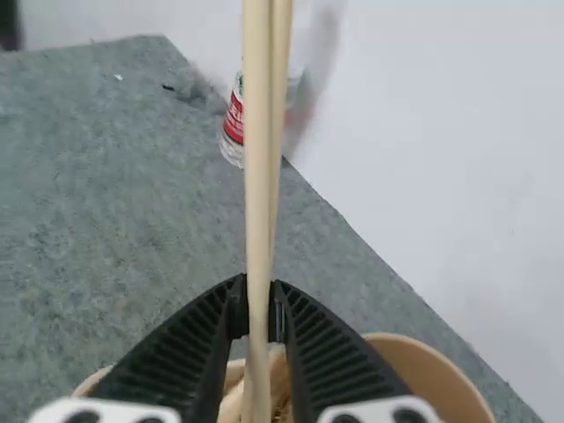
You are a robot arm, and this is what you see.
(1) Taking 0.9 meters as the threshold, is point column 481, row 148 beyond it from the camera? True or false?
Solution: False.
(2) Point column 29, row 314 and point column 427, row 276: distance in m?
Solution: 0.364 meters.
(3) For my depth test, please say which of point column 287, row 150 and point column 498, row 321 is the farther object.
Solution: Point column 287, row 150.
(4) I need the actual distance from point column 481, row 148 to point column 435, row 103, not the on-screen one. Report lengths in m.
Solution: 0.057 meters.
